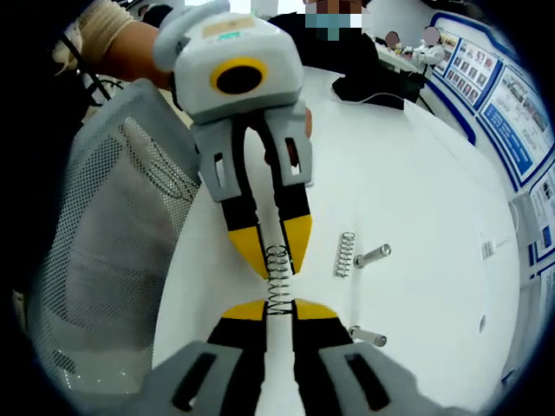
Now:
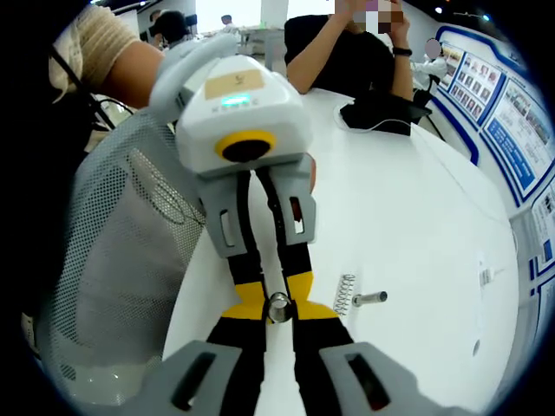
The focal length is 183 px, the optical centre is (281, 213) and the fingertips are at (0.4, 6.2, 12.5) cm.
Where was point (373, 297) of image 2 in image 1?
[375, 252]
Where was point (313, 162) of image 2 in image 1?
[308, 111]
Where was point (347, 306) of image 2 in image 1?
[349, 266]
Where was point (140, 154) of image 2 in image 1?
[136, 126]
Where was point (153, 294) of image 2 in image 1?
[147, 266]
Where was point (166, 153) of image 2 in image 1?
[163, 124]
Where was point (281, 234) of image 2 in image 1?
[277, 176]
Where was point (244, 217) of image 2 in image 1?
[238, 162]
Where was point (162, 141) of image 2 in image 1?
[159, 111]
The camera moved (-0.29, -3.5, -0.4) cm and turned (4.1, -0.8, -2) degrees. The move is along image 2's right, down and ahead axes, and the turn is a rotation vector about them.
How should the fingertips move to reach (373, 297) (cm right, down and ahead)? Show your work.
Same point in image 1: (375, 252)
Lens distortion: too large to triangulate
Depth: about 15.5 cm
Right of the camera: about 9.4 cm
Down from the camera: about 8.5 cm
From the fingertips = (right, down, depth) - fingertips = (9.4, 8.5, 15.5) - (0.4, 6.2, 12.5) = (9.0, 2.3, 3.0) cm
Between the fingers? no
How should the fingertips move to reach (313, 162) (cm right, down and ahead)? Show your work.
Same point in image 1: (308, 111)
Lens distortion: too large to triangulate
Depth: about 13.3 cm
Right of the camera: about 2.5 cm
Down from the camera: about -3.9 cm
From the fingertips = (right, down, depth) - fingertips = (2.5, -3.9, 13.3) - (0.4, 6.2, 12.5) = (2.1, -10.1, 0.8) cm
Between the fingers? no
